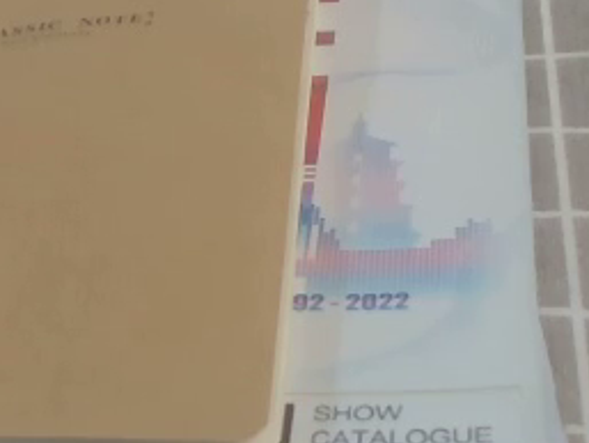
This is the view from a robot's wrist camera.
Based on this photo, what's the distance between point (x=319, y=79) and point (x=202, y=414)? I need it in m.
0.140
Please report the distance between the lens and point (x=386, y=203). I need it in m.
0.342
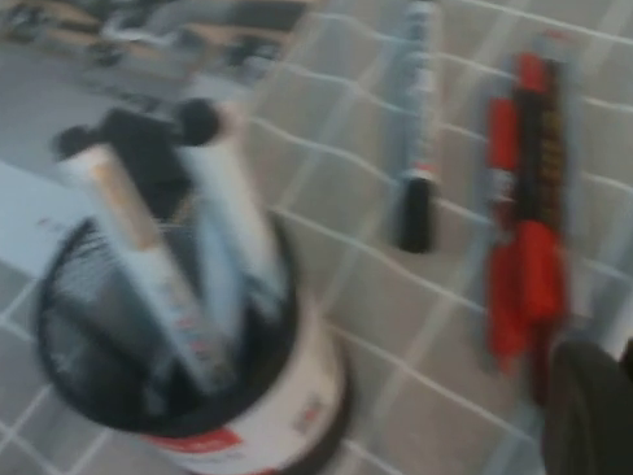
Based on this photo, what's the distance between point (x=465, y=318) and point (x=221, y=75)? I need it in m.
0.199
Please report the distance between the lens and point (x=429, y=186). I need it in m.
0.355
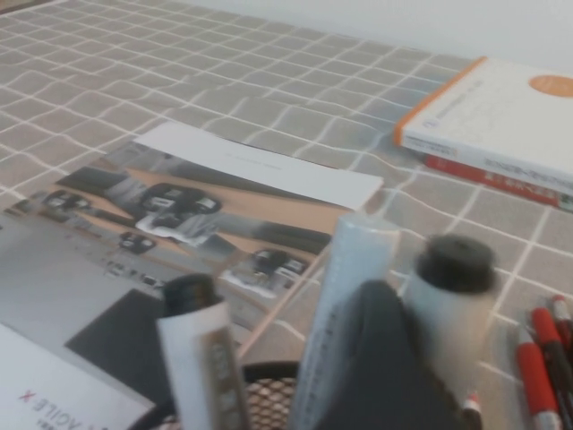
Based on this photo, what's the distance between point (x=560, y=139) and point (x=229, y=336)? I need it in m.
0.358
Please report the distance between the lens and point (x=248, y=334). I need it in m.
0.284
